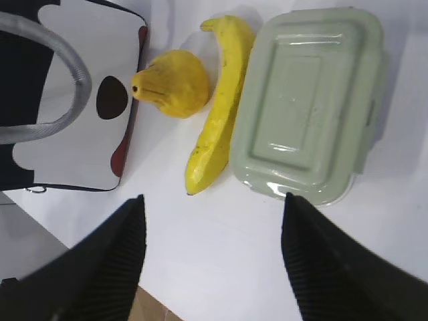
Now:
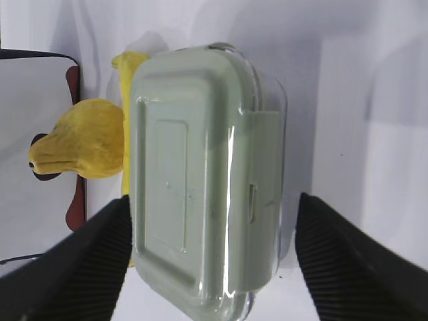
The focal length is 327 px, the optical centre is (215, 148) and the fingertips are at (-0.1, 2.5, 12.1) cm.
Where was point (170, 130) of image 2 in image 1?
[303, 62]
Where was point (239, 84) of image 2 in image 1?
[378, 30]
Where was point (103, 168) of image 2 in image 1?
[186, 107]
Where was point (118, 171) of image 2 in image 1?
[192, 114]
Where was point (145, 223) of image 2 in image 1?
[257, 136]
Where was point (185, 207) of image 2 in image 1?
[308, 118]
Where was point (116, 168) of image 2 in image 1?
[193, 110]
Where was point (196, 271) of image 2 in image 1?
[311, 162]
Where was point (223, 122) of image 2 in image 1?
[360, 55]
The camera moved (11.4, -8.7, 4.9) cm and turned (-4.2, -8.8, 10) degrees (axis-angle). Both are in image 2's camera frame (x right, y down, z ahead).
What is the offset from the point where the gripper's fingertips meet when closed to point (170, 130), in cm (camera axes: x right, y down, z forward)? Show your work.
Same point in image 1: (303, 62)
Lens distortion: small
With the camera's turn undone = (303, 62) rotated by (4.2, 8.8, -10) degrees = (342, 11)
Shift in x = 342 - 170 = 172 px
Pixels from centre = 342 - 215 = 127 px
Depth = (focal length · move right - pixels from centre · move ahead) / shift = (327 · 11.4 - 127 · 4.9) / 172 = (3727.8 - 622.3) / 172 = 3105.5 / 172 = 18.1 cm
Right of the camera = (x - centre x) · depth / focal length = (170 - 215) · 18.1 / 327 = -2.5 cm
Down from the camera = (y - centre y) · depth / focal length = (130 - 148) · 18.1 / 327 = -1.0 cm
Offset = (right, down, depth) - fingertips = (-2.5, -1.0, 18.1) - (-0.1, 2.5, 12.1) = (-2.4, -3.5, 6.0) cm
Between the fingers? no
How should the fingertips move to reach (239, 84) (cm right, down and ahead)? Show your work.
Same point in image 1: (378, 30)
Lens distortion: small
With the camera's turn undone = (378, 30) rotated by (4.2, 8.8, -10) degrees = (424, -45)
Shift in x = 424 - 239 = 185 px
Pixels from centre = 424 - 215 = 209 px
Depth = (focal length · move right - pixels from centre · move ahead) / shift = (327 · 11.4 - 209 · 4.9) / 185 = (3727.8 - 1024.1) / 185 = 2703.7 / 185 = 14.6 cm
Right of the camera = (x - centre x) · depth / focal length = (239 - 215) · 14.6 / 327 = 1.1 cm
Down from the camera = (y - centre y) · depth / focal length = (84 - 148) · 14.6 / 327 = -2.9 cm
Offset = (right, down, depth) - fingertips = (1.1, -2.9, 14.6) - (-0.1, 2.5, 12.1) = (1.2, -5.4, 2.5) cm
Between the fingers? no
